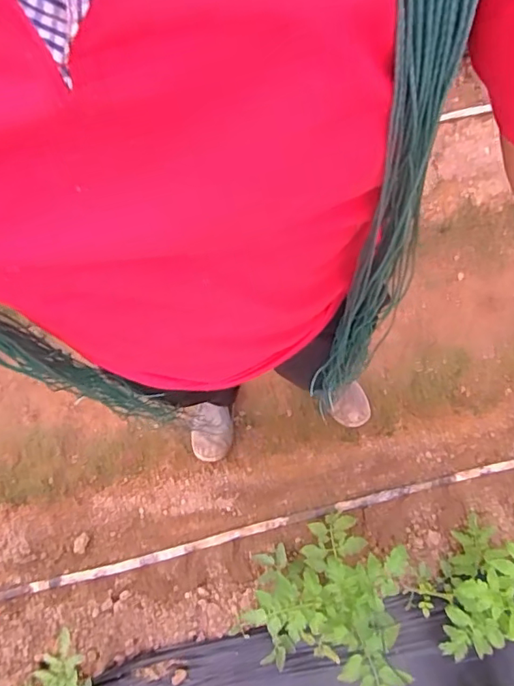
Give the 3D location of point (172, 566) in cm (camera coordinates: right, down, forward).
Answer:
(-18.7, 49.7, 113.4)

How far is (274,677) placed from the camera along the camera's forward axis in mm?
1156

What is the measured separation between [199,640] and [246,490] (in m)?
0.349

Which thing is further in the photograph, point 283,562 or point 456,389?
point 456,389

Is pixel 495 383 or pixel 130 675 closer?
pixel 130 675

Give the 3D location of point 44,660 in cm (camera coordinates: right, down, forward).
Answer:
(-45.0, 67.3, 108.1)

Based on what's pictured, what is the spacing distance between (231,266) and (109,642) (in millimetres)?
1156

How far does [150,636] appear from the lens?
113.2 cm

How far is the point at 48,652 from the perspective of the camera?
42.19 inches

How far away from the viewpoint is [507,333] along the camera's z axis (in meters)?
1.341

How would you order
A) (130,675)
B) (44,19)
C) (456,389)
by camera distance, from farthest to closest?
(456,389) > (130,675) > (44,19)

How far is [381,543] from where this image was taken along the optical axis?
3.789ft

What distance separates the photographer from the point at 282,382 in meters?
1.355

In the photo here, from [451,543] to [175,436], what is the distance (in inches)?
27.64

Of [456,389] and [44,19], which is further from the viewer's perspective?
[456,389]

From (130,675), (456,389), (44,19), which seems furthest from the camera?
(456,389)

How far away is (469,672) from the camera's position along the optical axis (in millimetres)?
1125

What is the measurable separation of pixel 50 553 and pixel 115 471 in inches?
8.67

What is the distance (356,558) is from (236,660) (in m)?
0.362

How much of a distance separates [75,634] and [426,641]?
2.599 ft

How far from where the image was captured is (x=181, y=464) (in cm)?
122.7

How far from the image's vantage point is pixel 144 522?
1152 mm

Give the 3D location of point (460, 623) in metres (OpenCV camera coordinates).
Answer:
(0.424, 0.585, 1.031)
